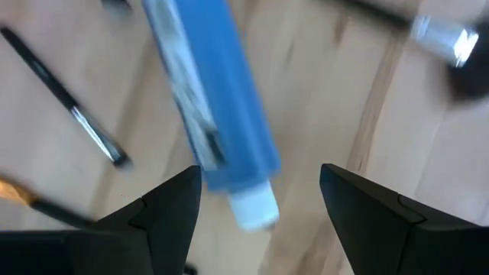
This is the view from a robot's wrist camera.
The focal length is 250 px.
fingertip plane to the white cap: 2 cm
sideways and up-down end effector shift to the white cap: 0 cm to the left; 3 cm down
